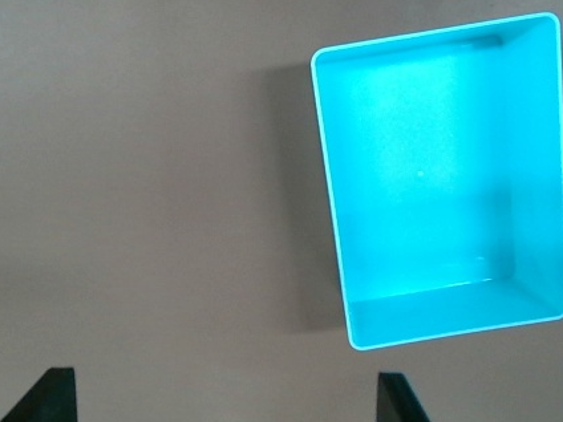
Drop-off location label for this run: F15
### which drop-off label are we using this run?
The drop-off label is F15.

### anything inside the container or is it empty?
It looks empty.

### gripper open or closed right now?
The gripper is open, with its two fingers spread well apart.

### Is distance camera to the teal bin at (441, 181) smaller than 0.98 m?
Yes

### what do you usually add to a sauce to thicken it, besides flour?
Cornstarch

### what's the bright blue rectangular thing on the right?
It's an open-top bin.

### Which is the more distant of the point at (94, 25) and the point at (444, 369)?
The point at (444, 369)

